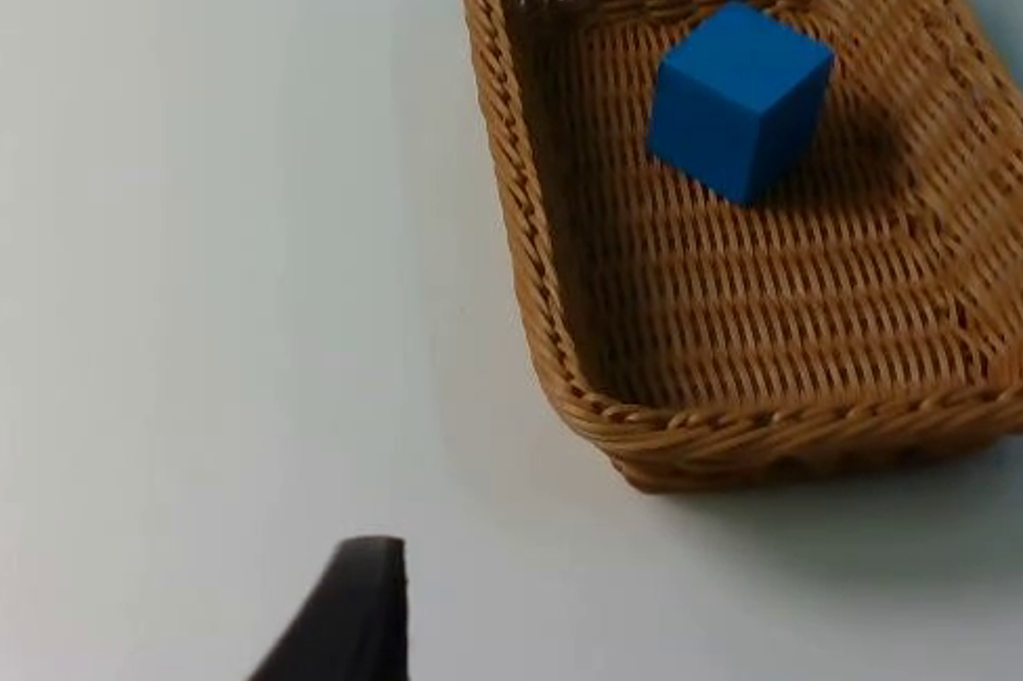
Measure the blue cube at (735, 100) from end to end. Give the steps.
True span ≈ 7.0 cm
Edge pixels: (696, 177), (777, 21)
Span in pixels = √((777 − 696)² + (177 − 21)²) = 176 px
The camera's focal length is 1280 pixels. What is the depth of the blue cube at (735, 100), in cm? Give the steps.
Distance from the camera = focal length × true span ÷ span in pixels = 1280 × 7.0 ÷ 176 = 50.9 cm
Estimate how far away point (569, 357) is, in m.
0.411
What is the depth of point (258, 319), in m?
0.510
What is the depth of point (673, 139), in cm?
53.4
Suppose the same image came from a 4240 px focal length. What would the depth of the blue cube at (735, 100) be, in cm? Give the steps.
Distance from the camera = focal length × true span ÷ span in pixels = 4240 × 7.0 ÷ 176 = 168.6 cm
